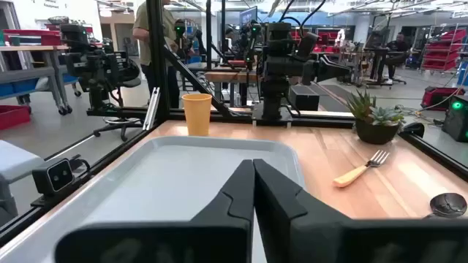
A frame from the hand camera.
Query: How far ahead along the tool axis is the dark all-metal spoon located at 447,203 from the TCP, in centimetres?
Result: 21.6
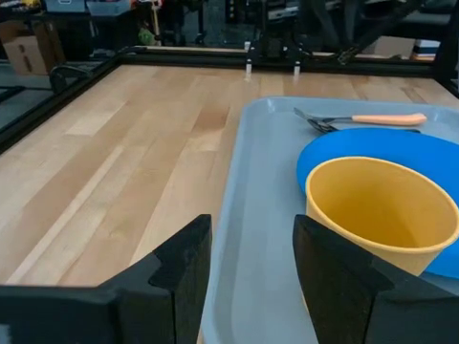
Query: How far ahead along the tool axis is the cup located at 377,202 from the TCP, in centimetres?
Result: 9.4
